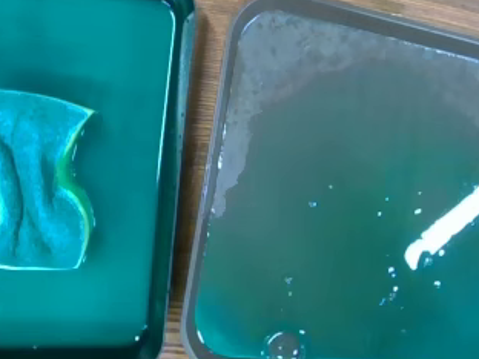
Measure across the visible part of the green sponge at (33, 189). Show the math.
True size ≈ 11.1 cm
Endpoints: (33, 269), (35, 94)
Size in the image = sqrt((35 - 33)^2 + (269 - 94)^2) = 175 px
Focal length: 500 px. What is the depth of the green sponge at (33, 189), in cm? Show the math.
Distance from the camera = focal length * true size / size in the image = 500 * 11.1 / 175 = 31.7 cm
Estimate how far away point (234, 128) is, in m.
0.38
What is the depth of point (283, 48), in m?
0.40
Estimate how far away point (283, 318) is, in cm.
38.7
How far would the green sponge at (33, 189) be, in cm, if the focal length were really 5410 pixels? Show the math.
Distance from the camera = focal length * true size / size in the image = 5410 * 11.1 / 175 = 343.1 cm
